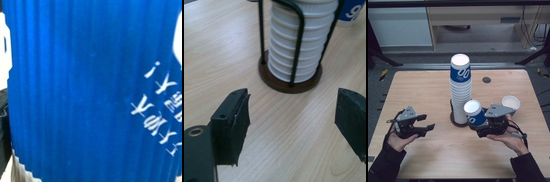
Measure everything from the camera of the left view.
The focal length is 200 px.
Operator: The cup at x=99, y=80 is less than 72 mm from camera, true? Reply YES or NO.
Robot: YES
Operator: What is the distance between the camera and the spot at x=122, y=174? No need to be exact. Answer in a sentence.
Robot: The spot at x=122, y=174 sits about 55 mm away.
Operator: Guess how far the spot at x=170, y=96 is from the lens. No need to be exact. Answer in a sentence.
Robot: I'd estimate 52 mm.
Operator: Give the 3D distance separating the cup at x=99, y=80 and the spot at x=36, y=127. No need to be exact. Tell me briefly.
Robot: Roughly 23 mm in a straight line.
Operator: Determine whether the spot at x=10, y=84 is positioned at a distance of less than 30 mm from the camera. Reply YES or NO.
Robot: NO
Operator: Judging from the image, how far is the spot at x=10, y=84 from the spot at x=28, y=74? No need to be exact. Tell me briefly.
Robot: 11 mm
